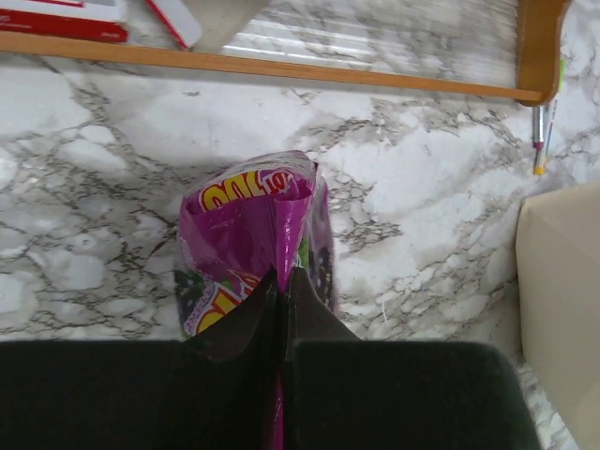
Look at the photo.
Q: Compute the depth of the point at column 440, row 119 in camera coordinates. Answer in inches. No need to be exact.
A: 14 in
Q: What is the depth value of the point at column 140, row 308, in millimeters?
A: 233 mm
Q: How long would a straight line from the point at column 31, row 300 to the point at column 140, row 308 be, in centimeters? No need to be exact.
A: 6 cm
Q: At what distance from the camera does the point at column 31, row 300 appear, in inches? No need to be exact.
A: 8 in
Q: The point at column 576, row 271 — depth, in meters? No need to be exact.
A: 0.34 m
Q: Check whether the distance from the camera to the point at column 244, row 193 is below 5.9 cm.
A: no
